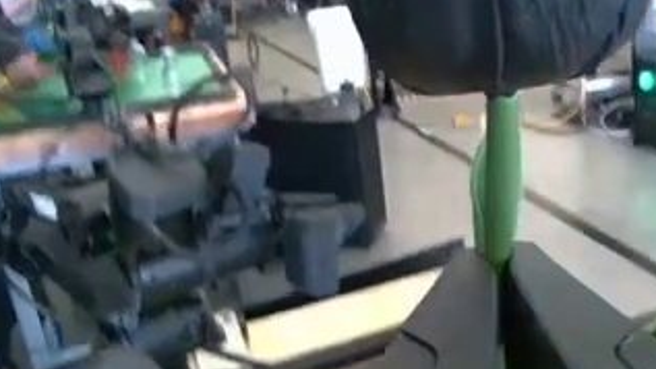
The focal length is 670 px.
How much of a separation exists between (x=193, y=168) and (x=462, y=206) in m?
2.652

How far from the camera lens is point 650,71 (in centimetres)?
327.1

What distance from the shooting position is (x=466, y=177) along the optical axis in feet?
11.070

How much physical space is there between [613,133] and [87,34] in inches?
113.92

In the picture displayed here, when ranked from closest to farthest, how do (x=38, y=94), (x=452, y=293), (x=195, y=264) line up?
(x=452, y=293)
(x=195, y=264)
(x=38, y=94)

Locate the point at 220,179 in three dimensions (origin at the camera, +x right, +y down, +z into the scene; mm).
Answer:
(-82, -5, 545)

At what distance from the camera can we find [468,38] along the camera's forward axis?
91mm

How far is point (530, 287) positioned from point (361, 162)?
2.619 meters

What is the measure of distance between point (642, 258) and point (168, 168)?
2.302 meters

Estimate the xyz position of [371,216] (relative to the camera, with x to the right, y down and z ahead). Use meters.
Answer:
(0.191, 0.133, 2.842)

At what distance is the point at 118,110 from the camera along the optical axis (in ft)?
6.146

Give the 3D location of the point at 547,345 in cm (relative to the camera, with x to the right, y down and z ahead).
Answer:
(2.4, 1.7, 7.1)

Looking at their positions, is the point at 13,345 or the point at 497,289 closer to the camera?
the point at 497,289

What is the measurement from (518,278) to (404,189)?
3.276 m

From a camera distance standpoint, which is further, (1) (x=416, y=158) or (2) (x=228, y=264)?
(1) (x=416, y=158)

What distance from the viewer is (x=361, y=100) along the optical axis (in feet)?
9.536

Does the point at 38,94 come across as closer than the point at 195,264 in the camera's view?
No

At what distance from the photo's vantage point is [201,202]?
52.2 cm

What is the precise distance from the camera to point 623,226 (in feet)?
8.707

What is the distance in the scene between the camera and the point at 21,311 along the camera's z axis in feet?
6.358

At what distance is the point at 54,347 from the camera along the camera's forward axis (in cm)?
202.1

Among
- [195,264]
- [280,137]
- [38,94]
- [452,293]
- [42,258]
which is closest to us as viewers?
[452,293]

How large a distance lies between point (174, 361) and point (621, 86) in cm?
393.2
